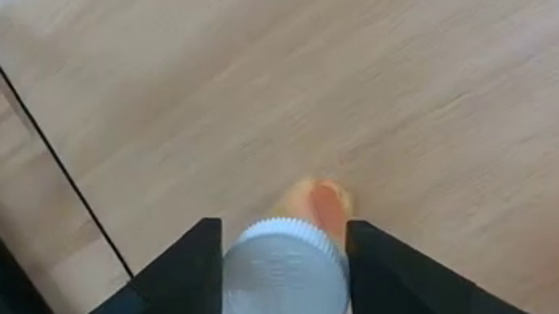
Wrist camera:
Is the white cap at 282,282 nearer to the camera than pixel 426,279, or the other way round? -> Pixel 426,279
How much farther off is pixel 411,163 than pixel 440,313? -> Roughly 9 centimeters
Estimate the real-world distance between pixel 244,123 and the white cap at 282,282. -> Roughly 7 centimeters
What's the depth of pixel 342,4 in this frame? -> Roughly 15 centimeters
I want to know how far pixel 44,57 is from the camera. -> Roughly 17 centimeters
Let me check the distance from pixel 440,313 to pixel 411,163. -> Roughly 9 centimeters
